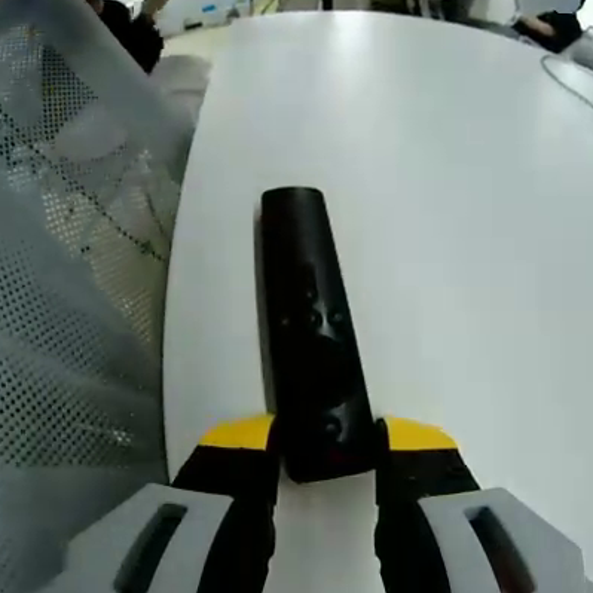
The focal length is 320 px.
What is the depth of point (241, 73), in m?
0.309
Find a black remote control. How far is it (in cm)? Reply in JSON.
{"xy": [326, 425], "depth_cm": 10.7}
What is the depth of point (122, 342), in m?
0.142
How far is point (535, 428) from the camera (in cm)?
11.6
